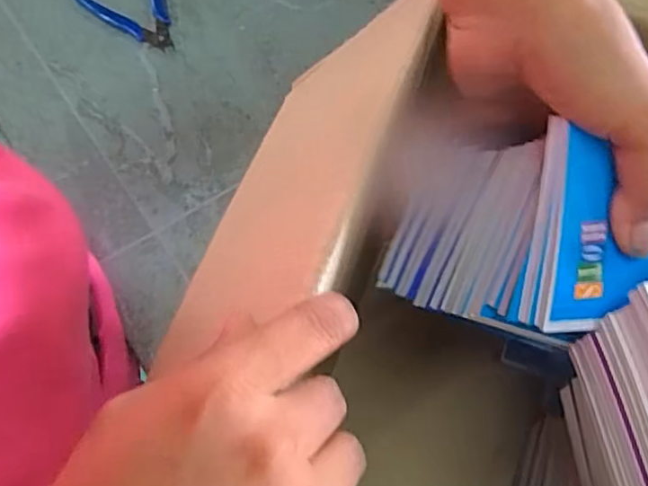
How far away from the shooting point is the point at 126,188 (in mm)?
556

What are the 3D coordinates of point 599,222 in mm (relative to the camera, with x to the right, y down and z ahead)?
(105, -8, 226)

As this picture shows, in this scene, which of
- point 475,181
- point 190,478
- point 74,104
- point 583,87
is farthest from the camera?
point 74,104

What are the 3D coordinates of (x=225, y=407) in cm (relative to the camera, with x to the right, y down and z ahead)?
(-2.4, 4.1, 15.2)

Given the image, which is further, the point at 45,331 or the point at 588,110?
the point at 45,331

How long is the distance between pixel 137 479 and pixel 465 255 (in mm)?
176

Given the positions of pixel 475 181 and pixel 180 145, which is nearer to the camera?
pixel 475 181

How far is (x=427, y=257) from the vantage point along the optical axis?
29.3cm

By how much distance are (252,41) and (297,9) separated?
6.3cm

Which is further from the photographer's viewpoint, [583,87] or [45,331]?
[45,331]

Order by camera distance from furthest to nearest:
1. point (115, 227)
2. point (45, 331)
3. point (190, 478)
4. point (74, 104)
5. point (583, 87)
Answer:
point (74, 104), point (115, 227), point (45, 331), point (583, 87), point (190, 478)

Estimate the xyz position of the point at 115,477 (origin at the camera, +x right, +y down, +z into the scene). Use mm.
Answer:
(-51, 58, 150)

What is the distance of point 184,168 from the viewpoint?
0.56m

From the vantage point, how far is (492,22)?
0.717 feet

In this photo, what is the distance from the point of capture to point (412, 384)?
46.7 cm

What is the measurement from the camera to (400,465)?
17.22 inches

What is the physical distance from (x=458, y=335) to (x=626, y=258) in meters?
0.26

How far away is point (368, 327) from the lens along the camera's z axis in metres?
0.49

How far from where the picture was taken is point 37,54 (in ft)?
2.01

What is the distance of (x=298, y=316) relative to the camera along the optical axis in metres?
0.18

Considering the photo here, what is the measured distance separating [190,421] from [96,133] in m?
0.49

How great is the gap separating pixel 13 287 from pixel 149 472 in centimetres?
10.3

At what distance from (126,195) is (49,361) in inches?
13.32
